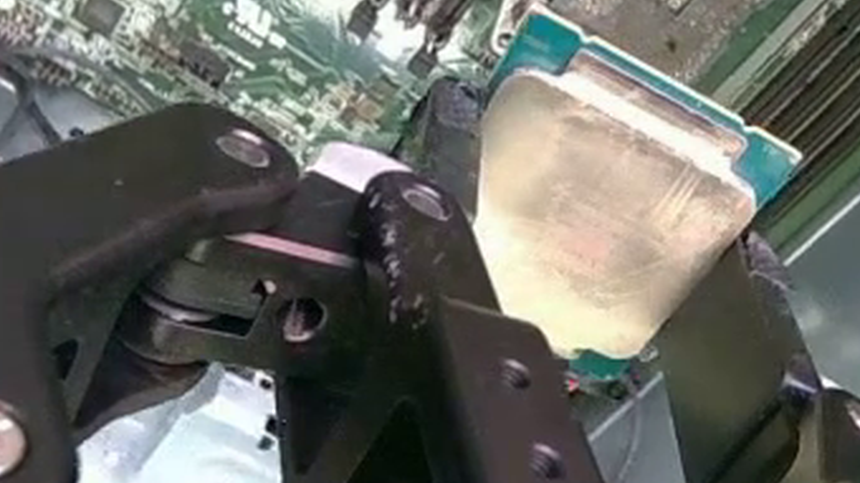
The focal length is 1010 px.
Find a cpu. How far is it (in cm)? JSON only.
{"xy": [605, 216], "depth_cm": 14.7}
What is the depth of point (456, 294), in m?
0.10
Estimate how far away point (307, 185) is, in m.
0.12
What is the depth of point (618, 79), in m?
0.14
